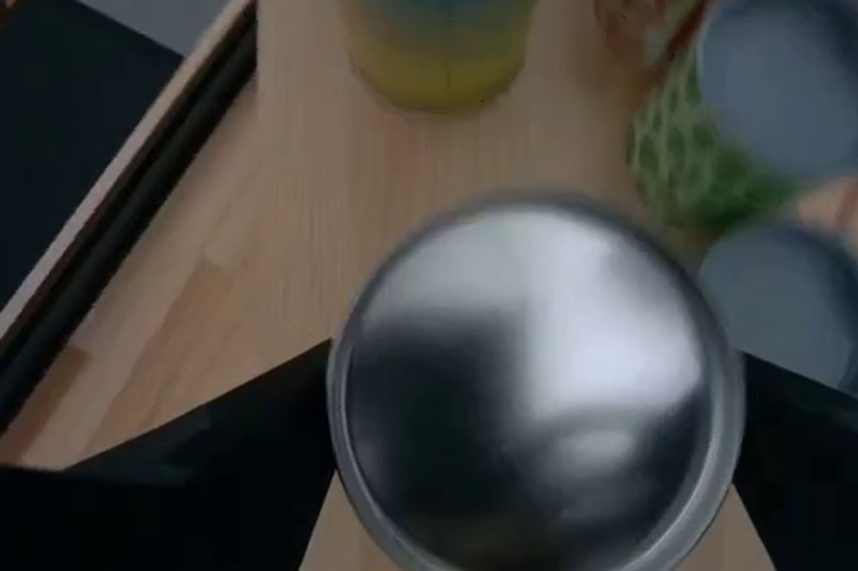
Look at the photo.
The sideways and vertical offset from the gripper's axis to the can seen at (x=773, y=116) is 0.070 meters right and 0.045 meters up.
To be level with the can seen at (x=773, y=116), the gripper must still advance 0.063 meters.
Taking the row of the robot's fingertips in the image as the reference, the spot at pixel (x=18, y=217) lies above it.
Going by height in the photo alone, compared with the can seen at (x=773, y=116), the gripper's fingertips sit lower.
